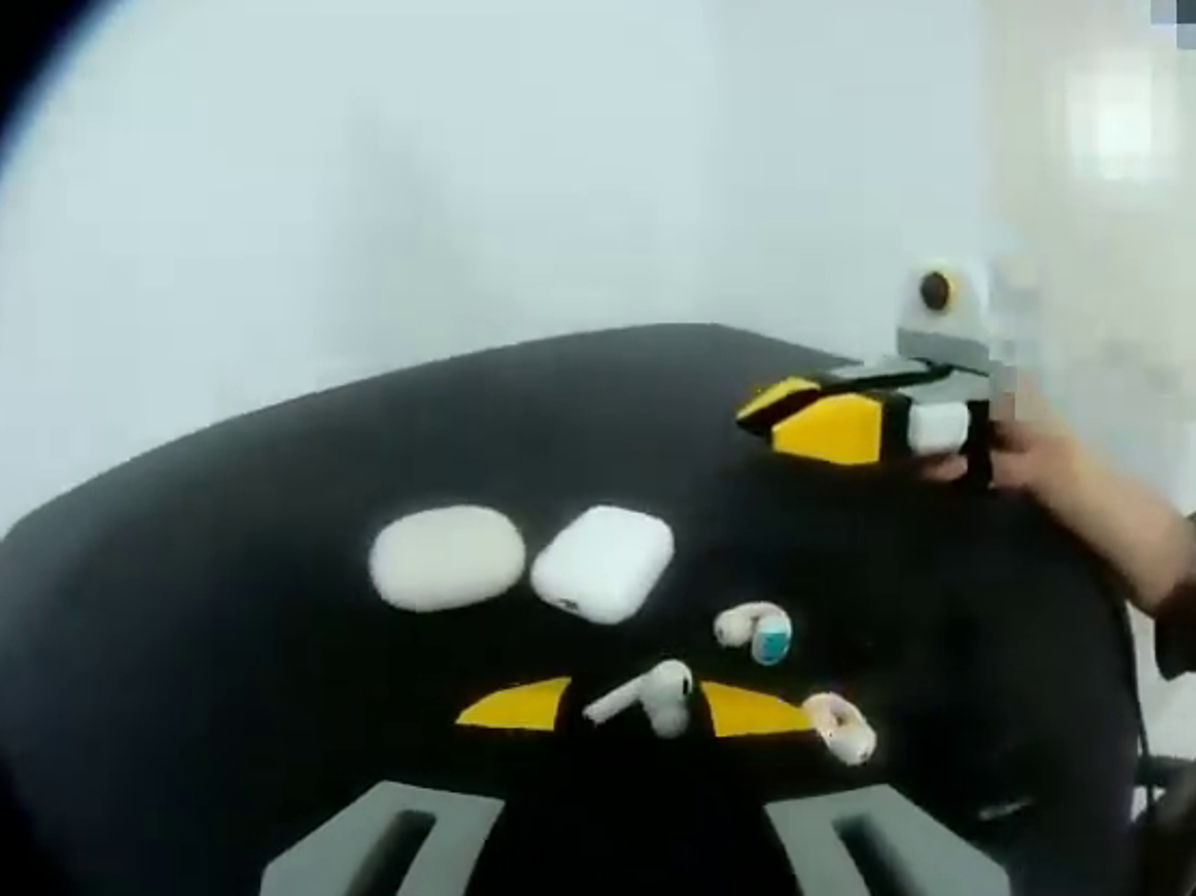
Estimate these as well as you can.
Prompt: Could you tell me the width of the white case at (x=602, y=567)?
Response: Around 1.7 inches.

